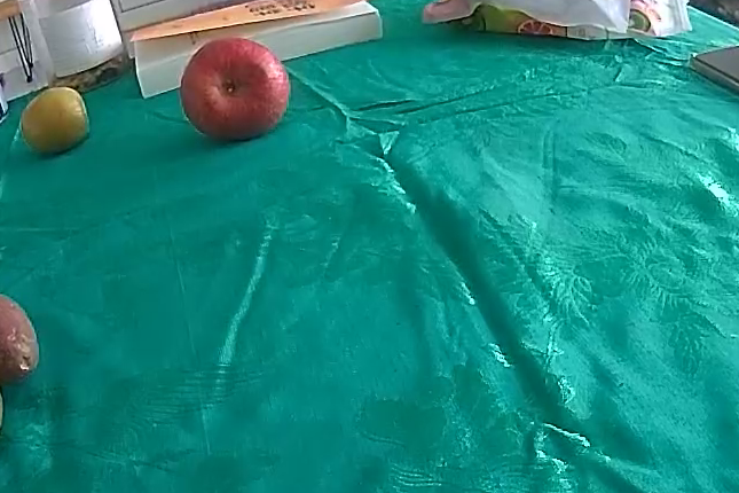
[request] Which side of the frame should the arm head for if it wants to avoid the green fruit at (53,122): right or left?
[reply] Right.
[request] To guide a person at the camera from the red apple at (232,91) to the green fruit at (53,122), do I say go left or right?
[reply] Left.
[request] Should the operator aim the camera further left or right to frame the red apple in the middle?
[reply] Left.
